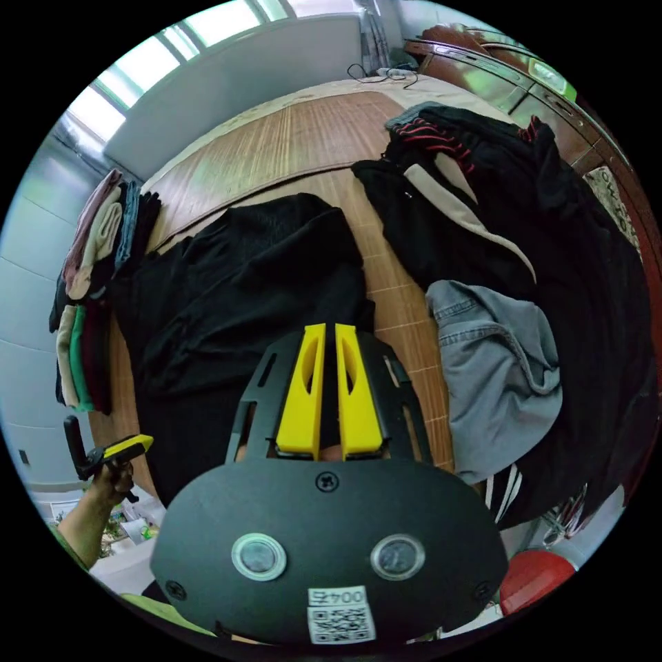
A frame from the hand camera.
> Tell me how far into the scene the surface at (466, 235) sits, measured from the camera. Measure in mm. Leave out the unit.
175
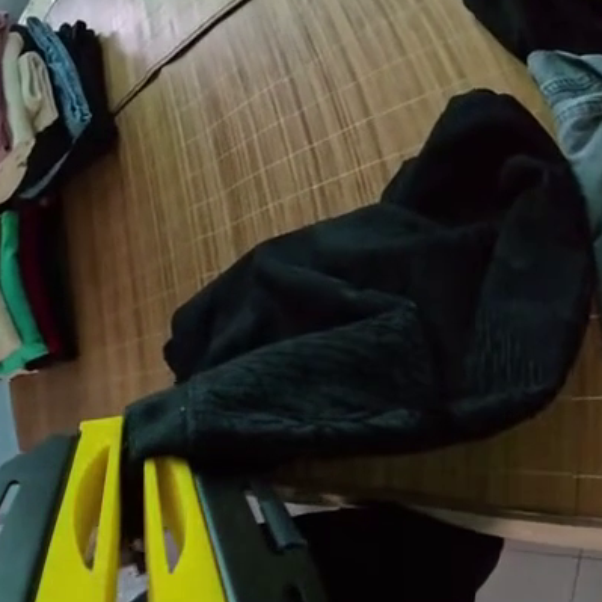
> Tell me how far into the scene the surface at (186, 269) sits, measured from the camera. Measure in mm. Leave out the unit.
590
